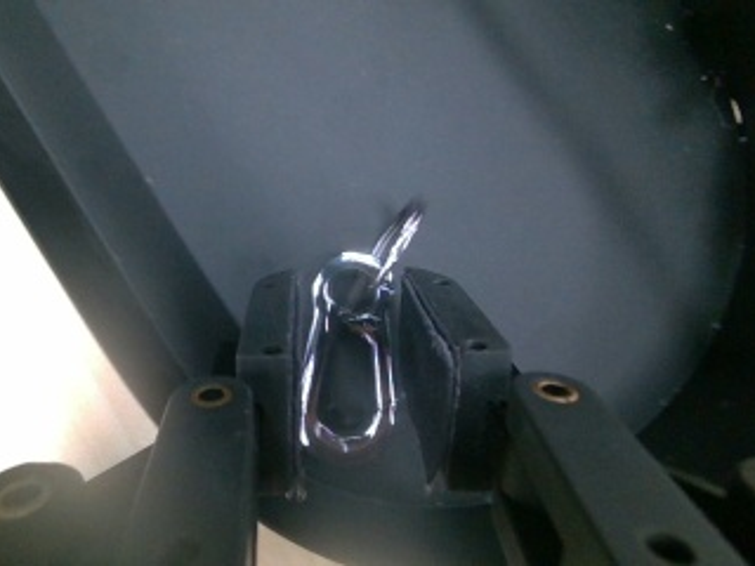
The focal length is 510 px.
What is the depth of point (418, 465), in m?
0.110
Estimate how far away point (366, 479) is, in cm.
11.1
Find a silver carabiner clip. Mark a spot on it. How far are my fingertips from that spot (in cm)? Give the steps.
Where the fingertips would meet: at (346, 322), depth ≈ 11.2 cm
Silver carabiner clip: at (352, 281), depth ≈ 10.8 cm
Ahead = object depth − fingertip depth = 10.8 − 11.2 = -0.4 cm
Right of the fingertips ≈ 0.1 cm
Down from the fingertips ≈ -0.9 cm
Straight-line distance = √(ahead² + right² + down²) = √((-0.4)² + 0.1² + (-0.9)²) = 1.0 cm
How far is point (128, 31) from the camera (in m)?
0.124
